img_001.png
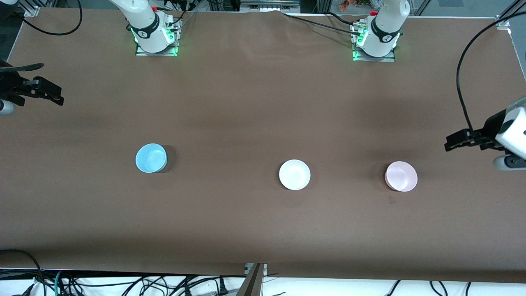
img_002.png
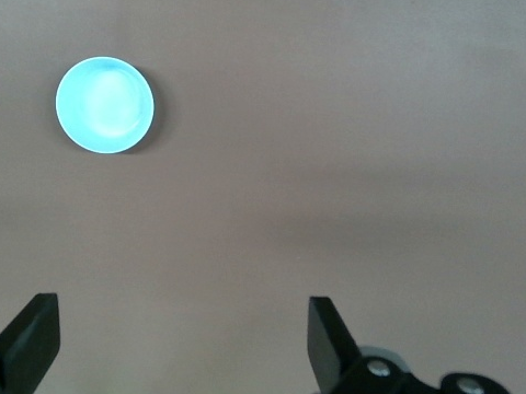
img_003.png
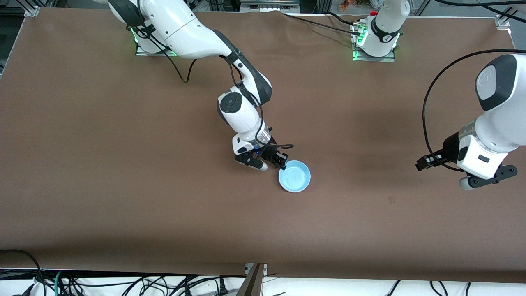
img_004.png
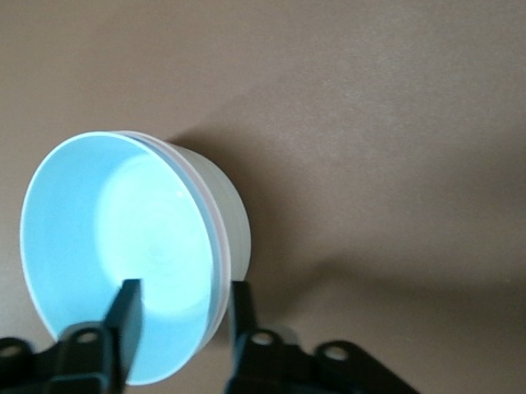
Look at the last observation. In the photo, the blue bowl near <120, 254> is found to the left of the gripper.
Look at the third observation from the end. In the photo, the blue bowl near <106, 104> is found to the left of the gripper.
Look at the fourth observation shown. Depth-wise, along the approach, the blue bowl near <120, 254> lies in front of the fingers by 0.096 metres.
